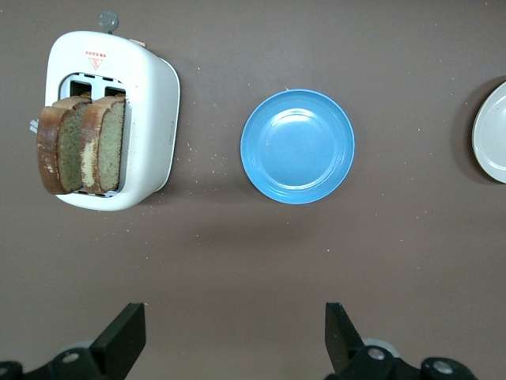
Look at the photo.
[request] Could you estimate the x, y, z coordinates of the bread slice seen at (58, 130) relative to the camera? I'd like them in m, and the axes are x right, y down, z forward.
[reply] [-0.202, -0.065, 0.311]
